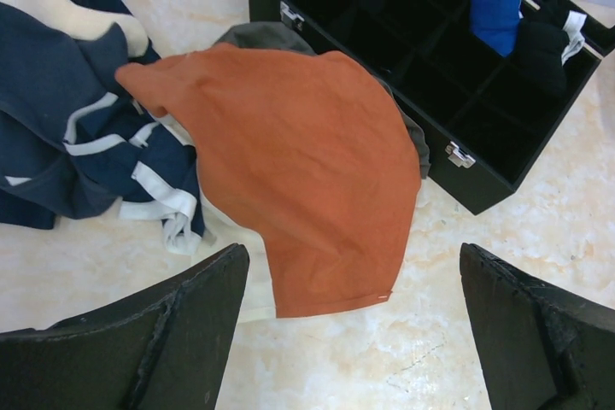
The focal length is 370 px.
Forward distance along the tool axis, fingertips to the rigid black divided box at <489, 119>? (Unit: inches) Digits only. 10.1
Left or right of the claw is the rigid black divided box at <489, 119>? right
